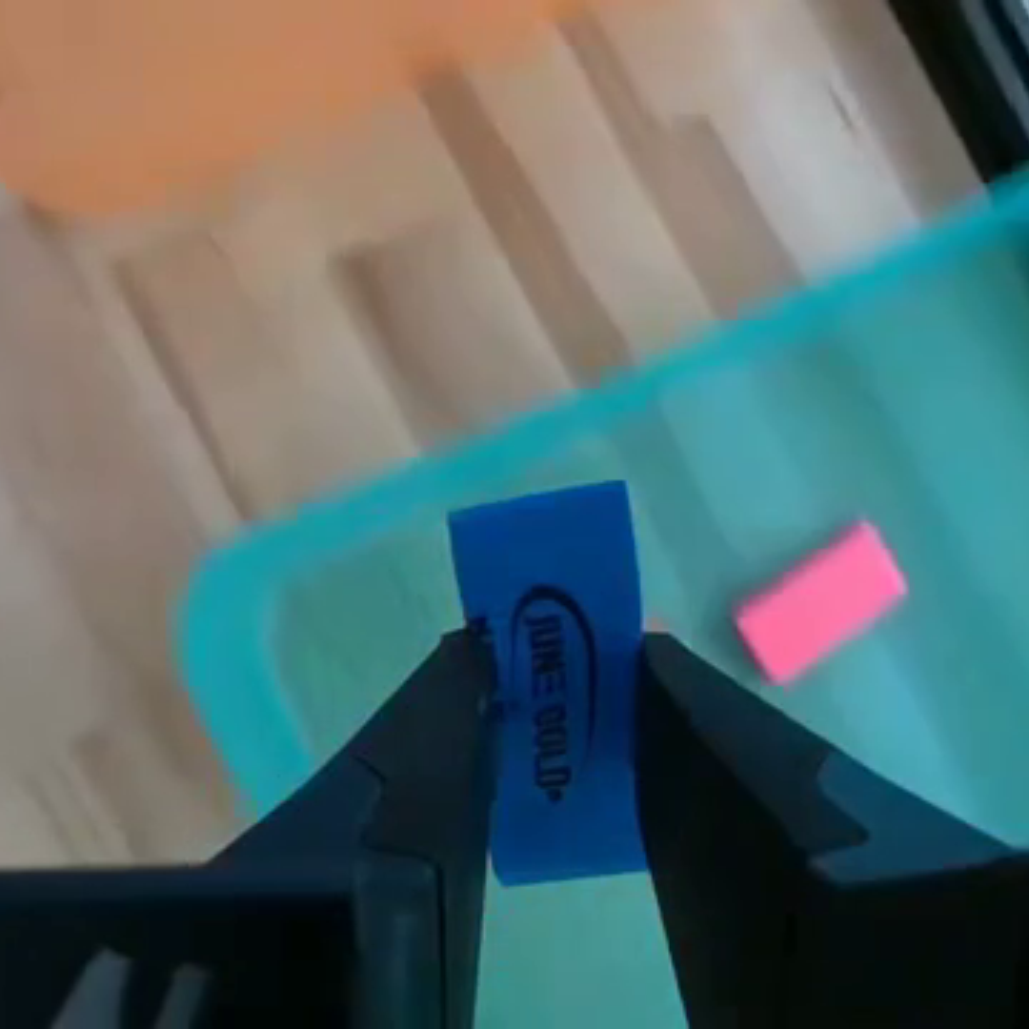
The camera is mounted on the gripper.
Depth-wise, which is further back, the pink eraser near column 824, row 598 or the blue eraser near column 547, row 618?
The pink eraser
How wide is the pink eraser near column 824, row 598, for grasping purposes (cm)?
Approximately 2.4 cm
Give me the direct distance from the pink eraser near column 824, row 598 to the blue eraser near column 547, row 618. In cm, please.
Approximately 16.7 cm
